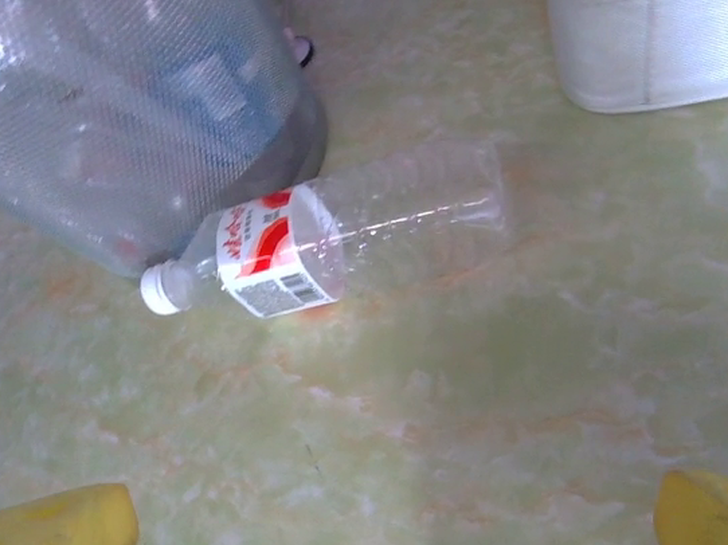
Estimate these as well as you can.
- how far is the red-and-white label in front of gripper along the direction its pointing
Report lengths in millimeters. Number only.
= 191
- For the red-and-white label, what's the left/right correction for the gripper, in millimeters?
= left: 66
